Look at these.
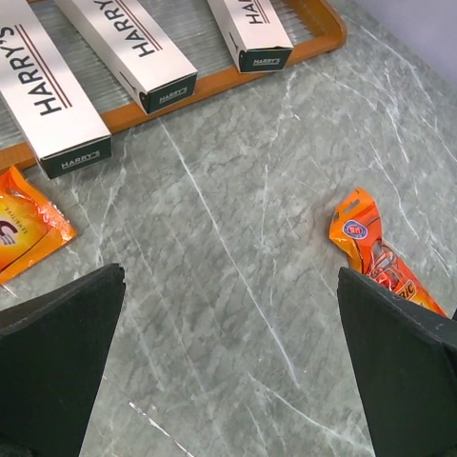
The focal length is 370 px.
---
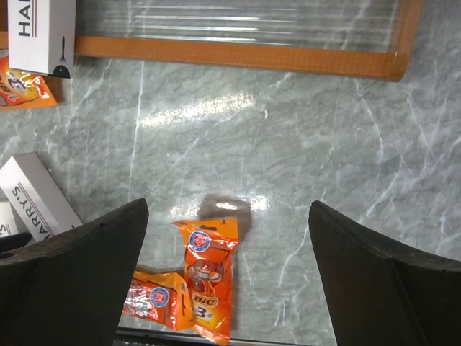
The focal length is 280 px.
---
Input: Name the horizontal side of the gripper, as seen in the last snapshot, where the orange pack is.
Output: left
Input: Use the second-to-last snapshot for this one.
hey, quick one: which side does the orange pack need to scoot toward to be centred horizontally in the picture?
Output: right
